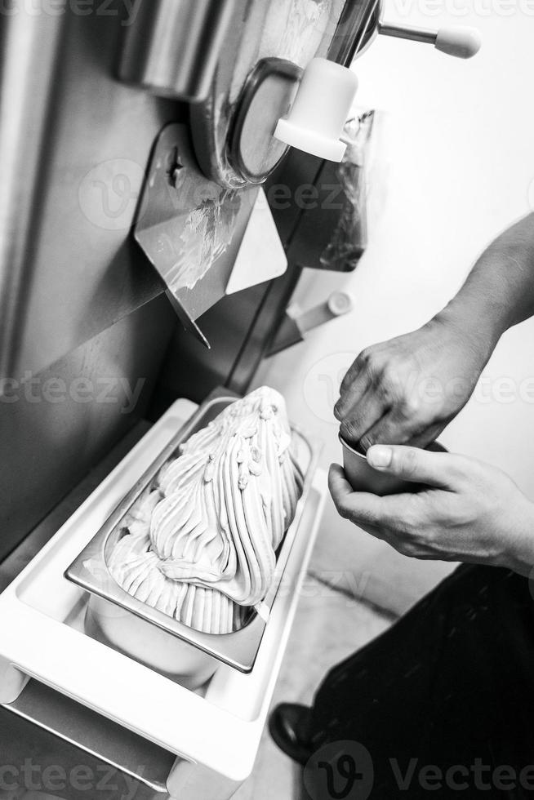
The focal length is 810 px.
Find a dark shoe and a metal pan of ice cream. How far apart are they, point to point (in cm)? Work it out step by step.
Dark shoe: pixel (292, 731), depth ≈ 131.8 cm
Metal pan of ice cream: pixel (149, 620), depth ≈ 72.5 cm
Offset across the image ≈ 37.3 cm
Depth offset = 131.8 - 72.5 = 59.3 cm
Total distance = sqrt(offset across the image^2 + depth offset^2) = sqrt(37.3^2 + 59.3^2) = 70.1 cm
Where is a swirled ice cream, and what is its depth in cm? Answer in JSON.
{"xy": [215, 519], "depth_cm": 79.4}
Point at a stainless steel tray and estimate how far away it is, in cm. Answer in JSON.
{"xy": [121, 599], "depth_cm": 72.5}
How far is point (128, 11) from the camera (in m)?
0.484
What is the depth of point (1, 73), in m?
0.445
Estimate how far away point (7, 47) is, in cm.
44.2
